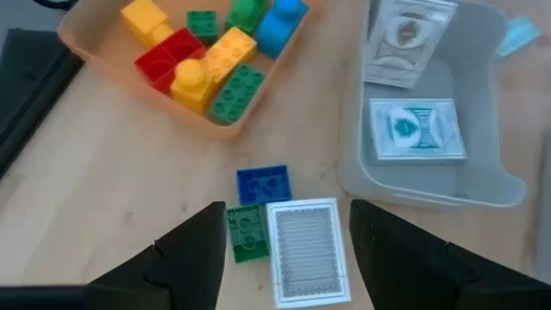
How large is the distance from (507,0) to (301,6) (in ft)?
0.95

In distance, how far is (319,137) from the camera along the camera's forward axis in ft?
1.17

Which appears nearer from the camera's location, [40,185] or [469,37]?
[40,185]

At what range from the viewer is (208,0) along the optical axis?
0.39 meters

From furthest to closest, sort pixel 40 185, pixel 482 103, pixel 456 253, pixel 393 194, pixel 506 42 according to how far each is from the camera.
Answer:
pixel 506 42 → pixel 482 103 → pixel 40 185 → pixel 393 194 → pixel 456 253

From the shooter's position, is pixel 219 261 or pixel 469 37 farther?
pixel 469 37

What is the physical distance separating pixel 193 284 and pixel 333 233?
0.26 metres

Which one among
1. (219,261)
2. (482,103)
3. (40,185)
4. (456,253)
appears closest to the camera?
(456,253)

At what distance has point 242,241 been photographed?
0.29 metres

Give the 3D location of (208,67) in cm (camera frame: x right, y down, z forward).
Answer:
(-6.6, -8.5, 32.7)

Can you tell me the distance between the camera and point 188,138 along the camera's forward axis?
33.8 centimetres

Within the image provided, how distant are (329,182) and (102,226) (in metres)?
0.22

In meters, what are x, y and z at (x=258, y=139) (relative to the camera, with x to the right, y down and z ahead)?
(-0.018, -0.016, 0.347)

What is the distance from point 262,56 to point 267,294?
24.5 centimetres

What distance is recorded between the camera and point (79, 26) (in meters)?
0.30

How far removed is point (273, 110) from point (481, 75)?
0.21 meters

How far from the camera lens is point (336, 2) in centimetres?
40.8

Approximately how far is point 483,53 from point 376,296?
1.121 feet

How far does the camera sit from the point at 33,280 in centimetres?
28.2

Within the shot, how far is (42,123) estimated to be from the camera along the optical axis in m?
0.32

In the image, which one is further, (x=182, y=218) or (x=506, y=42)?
(x=506, y=42)

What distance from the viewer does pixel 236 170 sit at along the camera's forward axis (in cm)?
33.4

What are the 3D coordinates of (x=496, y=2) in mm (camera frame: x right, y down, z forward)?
(276, -191, 436)
